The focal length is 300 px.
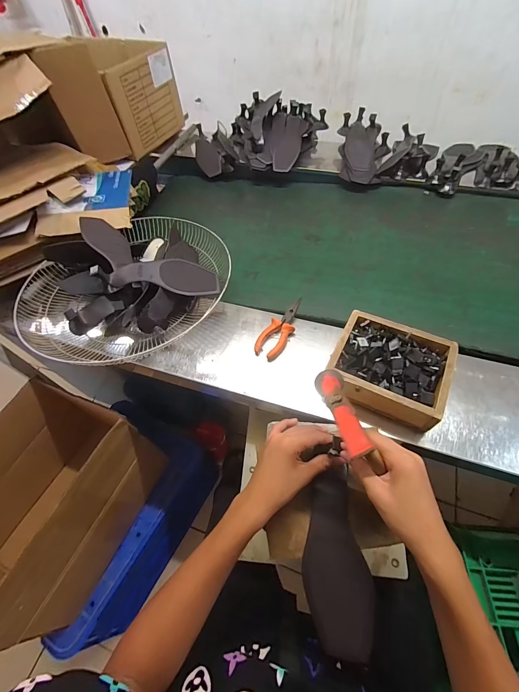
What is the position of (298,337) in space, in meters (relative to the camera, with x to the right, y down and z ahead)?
(0.079, -0.018, 0.611)

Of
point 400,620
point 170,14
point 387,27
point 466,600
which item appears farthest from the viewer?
point 170,14

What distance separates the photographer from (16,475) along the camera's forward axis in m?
0.83

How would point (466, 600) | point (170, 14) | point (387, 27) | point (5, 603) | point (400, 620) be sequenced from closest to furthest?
point (466, 600) < point (400, 620) < point (5, 603) < point (387, 27) < point (170, 14)

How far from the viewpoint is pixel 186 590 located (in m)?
0.35

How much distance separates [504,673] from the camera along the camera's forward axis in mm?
266

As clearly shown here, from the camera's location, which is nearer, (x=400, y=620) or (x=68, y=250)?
(x=400, y=620)

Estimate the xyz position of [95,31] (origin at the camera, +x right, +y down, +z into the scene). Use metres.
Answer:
(-0.893, -1.711, 1.652)

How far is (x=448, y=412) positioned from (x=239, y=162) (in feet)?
3.12

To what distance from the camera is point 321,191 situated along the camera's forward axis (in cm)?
91.3

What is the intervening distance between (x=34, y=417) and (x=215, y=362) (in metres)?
0.59

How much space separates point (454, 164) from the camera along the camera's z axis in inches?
33.12

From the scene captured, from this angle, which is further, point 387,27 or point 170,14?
point 170,14

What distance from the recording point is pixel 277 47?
146.8cm

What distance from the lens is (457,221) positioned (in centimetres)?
79.3

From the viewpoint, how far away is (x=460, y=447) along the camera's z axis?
0.47 metres

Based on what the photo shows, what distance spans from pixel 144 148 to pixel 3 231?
577 mm

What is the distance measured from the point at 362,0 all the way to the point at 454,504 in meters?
2.08

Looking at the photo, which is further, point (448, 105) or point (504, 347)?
point (448, 105)

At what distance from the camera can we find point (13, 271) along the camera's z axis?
2.292 ft

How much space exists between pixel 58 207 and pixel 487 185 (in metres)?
1.11

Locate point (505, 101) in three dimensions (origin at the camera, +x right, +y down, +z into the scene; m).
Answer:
(1.096, -1.087, 1.350)

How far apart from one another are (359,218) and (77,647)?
1.30m
